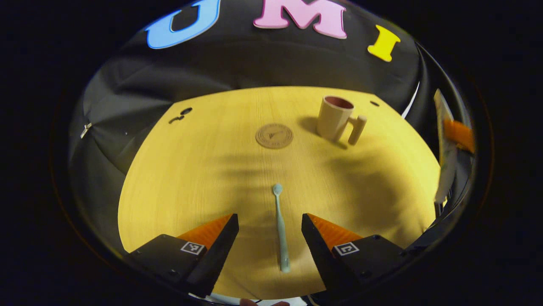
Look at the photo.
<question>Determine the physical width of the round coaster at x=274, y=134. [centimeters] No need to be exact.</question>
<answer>9 centimeters</answer>
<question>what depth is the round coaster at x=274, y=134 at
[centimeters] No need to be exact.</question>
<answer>34 centimeters</answer>
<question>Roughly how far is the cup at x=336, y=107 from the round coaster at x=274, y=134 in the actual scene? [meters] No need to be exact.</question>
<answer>0.17 meters</answer>
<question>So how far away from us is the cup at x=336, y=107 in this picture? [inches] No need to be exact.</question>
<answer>10 inches</answer>
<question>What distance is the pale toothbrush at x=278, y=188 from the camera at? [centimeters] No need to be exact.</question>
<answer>24 centimeters</answer>
